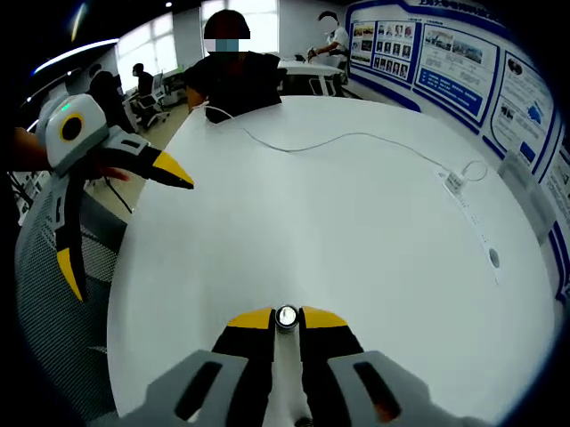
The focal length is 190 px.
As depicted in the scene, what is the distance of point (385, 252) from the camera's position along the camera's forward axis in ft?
0.626

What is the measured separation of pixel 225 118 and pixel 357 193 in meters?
0.379

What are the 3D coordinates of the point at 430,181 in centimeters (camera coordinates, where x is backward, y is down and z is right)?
(-28.0, -7.6, 27.3)

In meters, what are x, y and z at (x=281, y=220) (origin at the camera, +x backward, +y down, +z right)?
(-0.217, -0.001, -0.007)

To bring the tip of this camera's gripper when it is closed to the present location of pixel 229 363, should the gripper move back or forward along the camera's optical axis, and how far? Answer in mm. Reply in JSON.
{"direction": "back", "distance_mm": 77}

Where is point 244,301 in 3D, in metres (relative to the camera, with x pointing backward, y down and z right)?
(-0.159, 0.074, -0.040)

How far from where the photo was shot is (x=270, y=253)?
7.48 inches

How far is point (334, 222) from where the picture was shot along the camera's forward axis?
0.216m

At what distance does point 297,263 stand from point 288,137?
0.260m

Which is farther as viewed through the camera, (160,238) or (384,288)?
(160,238)

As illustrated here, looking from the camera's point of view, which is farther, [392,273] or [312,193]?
[312,193]

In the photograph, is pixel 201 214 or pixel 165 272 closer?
pixel 165 272

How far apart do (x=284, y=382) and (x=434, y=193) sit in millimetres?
351

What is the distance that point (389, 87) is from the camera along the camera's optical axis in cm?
214.4

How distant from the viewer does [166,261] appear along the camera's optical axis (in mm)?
179

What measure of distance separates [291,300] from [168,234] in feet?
0.549

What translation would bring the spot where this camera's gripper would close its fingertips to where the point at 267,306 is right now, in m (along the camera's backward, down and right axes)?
(-0.030, 0.015, -0.023)

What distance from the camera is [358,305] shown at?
0.156m

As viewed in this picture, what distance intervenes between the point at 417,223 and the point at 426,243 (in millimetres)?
32

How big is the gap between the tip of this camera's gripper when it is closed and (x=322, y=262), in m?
0.069

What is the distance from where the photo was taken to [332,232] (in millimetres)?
207

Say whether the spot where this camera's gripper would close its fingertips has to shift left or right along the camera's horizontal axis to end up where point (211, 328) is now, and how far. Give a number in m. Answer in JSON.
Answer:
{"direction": "left", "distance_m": 0.074}

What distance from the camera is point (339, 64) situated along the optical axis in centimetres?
165.3

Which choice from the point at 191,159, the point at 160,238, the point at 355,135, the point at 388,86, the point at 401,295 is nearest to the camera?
the point at 401,295

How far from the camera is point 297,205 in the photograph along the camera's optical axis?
0.760 ft

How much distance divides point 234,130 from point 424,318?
18.26 inches

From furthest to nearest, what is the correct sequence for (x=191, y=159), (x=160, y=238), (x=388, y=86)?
(x=388, y=86)
(x=191, y=159)
(x=160, y=238)
